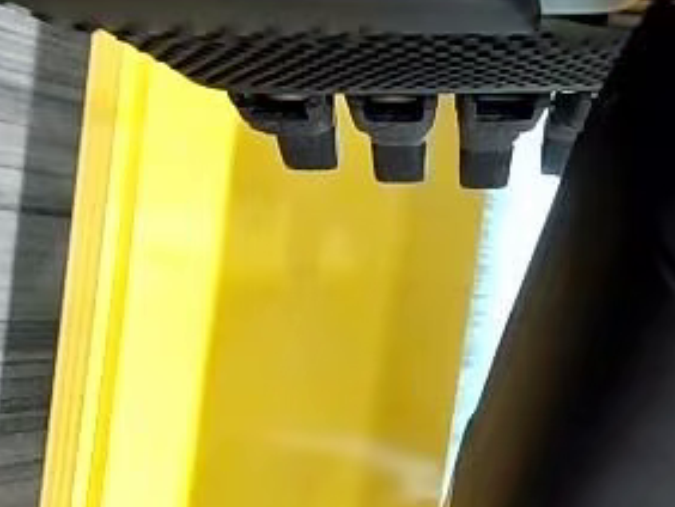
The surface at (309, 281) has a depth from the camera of 68.2cm.
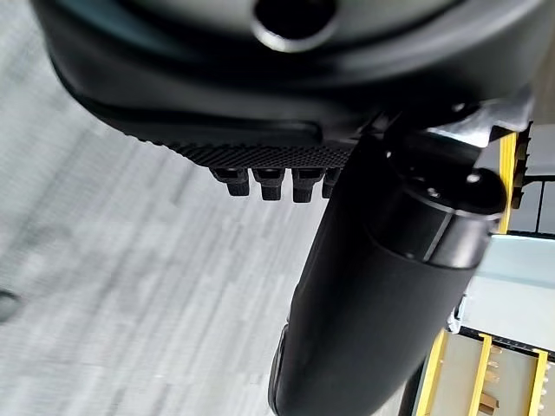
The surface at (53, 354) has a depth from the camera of 54.3cm.
